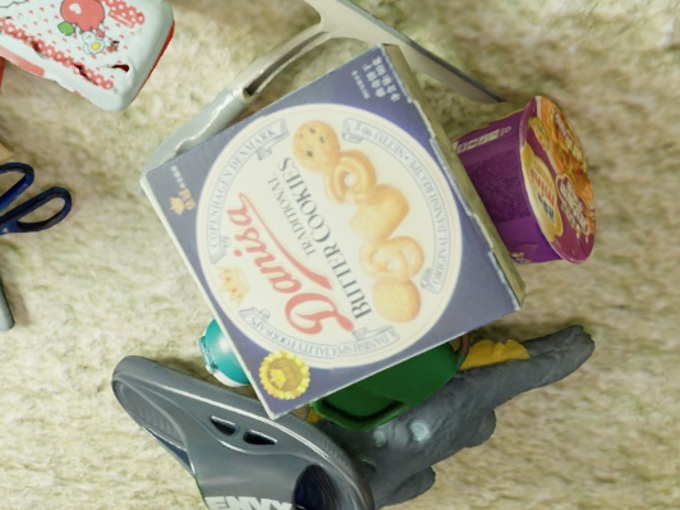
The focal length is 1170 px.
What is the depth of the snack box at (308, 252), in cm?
73.9
